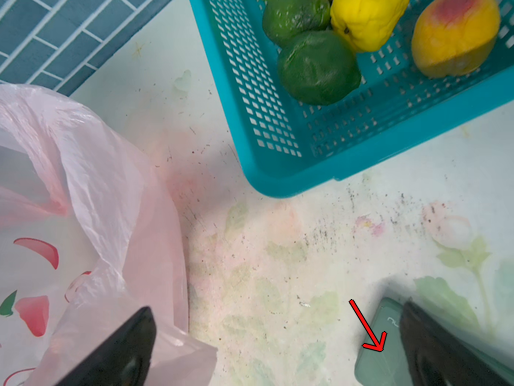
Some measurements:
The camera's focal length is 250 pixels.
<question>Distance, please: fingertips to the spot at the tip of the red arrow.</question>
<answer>6.9 in.</answer>
